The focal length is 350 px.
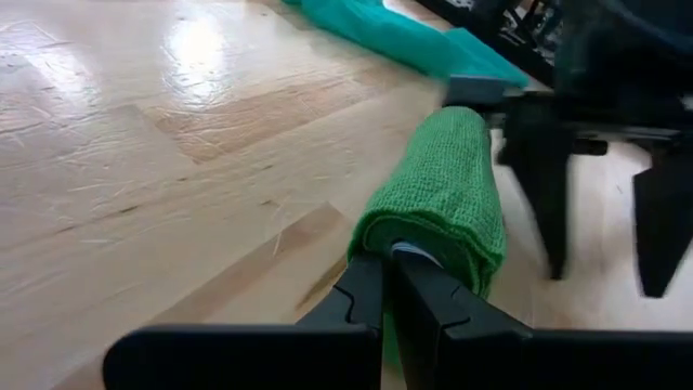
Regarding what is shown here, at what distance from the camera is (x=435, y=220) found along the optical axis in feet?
0.32

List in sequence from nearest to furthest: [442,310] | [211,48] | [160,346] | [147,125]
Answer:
[160,346] → [442,310] → [147,125] → [211,48]

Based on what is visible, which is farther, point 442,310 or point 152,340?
point 442,310

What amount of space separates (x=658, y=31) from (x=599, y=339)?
187 millimetres

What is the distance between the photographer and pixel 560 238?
0.589ft

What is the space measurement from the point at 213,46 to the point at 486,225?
0.25 m

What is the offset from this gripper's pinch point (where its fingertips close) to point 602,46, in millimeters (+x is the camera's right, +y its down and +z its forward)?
(112, -92, 57)

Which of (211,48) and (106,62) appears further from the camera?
(211,48)

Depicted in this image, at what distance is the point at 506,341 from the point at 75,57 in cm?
26.1

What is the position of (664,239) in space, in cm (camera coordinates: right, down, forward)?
(15.6, 2.1, 17.2)

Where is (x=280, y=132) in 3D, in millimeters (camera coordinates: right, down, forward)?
(-43, -41, 223)

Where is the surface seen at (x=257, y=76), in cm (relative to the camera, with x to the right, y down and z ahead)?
(-6.7, -8.9, 25.6)

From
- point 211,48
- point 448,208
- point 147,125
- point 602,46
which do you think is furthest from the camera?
point 211,48

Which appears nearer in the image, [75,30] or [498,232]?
[498,232]

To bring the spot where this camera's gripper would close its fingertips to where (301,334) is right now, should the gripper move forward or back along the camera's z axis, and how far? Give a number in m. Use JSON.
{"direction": "back", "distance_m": 0.074}

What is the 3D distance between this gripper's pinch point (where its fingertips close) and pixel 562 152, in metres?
0.13

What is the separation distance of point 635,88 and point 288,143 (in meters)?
0.18

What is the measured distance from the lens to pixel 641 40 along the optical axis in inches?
6.24

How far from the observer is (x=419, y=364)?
0.235 feet

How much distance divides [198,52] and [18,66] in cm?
10.0

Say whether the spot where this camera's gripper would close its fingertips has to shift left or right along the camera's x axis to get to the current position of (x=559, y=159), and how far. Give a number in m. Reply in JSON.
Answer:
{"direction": "right", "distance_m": 0.098}

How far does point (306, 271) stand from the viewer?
0.16 metres

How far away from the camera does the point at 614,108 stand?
0.17 meters

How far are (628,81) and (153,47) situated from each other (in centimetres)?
28.0

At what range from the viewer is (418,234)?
0.10 m

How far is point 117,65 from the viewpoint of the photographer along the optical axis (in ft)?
0.69

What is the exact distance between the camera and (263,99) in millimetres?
240
